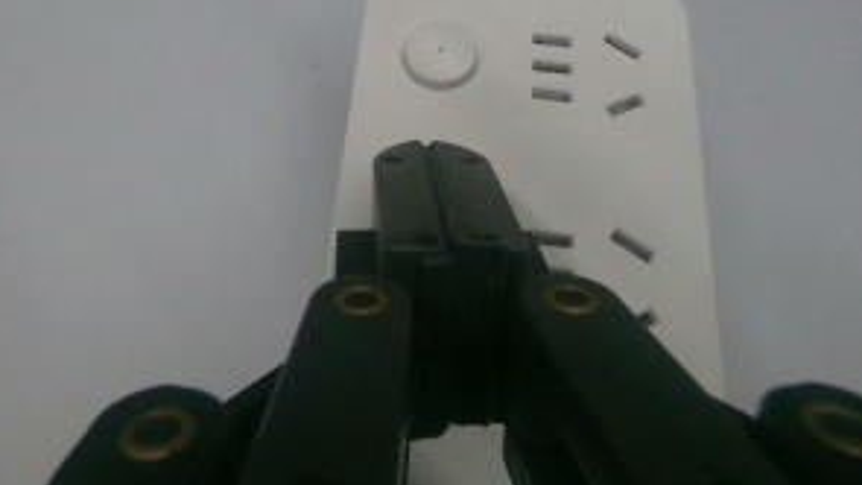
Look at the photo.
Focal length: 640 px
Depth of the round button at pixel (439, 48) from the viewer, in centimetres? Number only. 12.7
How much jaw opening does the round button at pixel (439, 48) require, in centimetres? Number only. 1.4
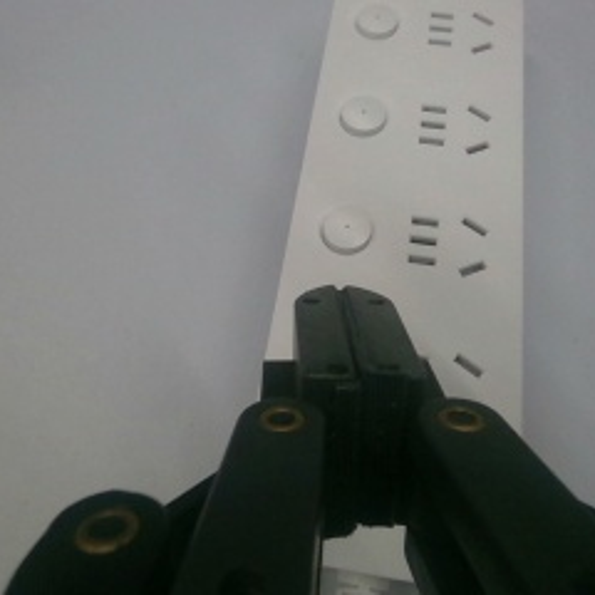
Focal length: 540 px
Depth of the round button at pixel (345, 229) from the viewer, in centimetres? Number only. 15.6
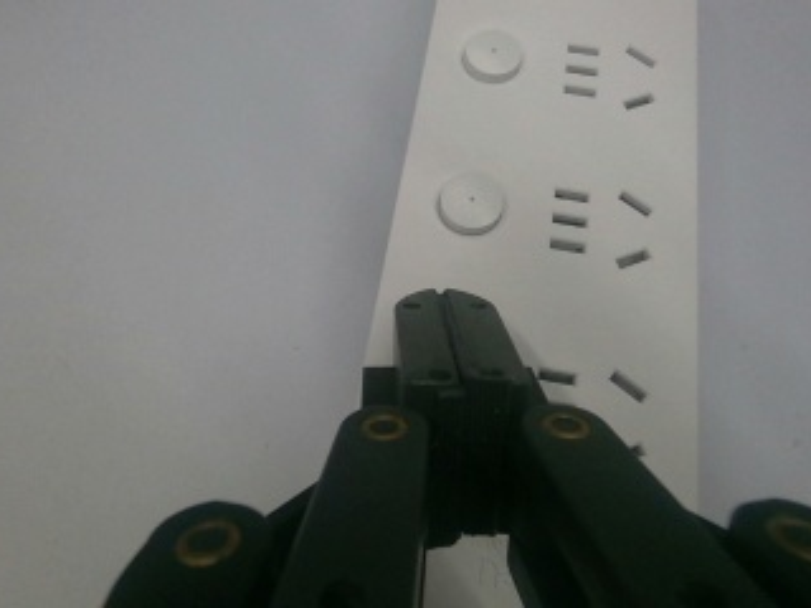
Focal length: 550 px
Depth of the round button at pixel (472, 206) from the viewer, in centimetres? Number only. 12.1
